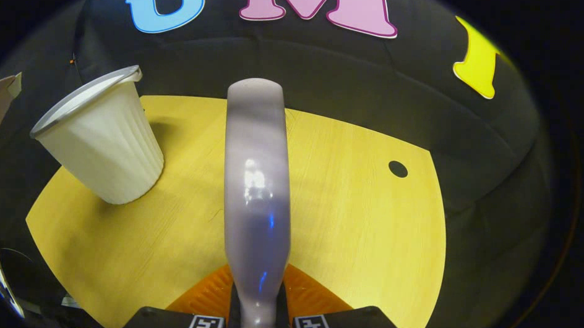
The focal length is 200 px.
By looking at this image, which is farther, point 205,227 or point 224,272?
point 205,227

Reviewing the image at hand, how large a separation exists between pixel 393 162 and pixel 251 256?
1.249ft

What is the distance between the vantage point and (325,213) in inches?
10.98

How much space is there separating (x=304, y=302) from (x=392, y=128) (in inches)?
17.65

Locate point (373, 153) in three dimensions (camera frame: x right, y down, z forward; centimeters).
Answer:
(17.1, -2.9, 38.7)

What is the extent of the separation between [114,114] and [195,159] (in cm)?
17.1

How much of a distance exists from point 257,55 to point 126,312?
0.528 m

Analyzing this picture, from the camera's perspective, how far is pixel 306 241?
24.5cm

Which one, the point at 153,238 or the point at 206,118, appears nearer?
the point at 153,238

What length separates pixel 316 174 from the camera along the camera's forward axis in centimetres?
32.6

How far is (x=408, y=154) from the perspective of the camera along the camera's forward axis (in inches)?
16.11

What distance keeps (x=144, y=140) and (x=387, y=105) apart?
449 mm

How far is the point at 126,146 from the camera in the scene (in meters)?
0.188

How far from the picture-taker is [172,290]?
6.30 inches

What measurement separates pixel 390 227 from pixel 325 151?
19.0 cm

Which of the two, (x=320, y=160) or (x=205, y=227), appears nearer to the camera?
(x=205, y=227)

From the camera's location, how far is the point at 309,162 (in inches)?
13.51

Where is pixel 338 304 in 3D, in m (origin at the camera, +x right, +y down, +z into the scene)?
(0.030, 0.083, 0.078)

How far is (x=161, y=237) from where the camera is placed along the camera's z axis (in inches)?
8.21

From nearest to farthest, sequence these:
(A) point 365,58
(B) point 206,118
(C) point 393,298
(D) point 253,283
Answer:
(D) point 253,283
(C) point 393,298
(A) point 365,58
(B) point 206,118

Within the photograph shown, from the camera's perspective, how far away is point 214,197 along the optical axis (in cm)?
26.3

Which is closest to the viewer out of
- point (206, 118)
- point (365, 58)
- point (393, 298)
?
point (393, 298)

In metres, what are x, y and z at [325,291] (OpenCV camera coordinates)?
(0.024, 0.082, 0.092)
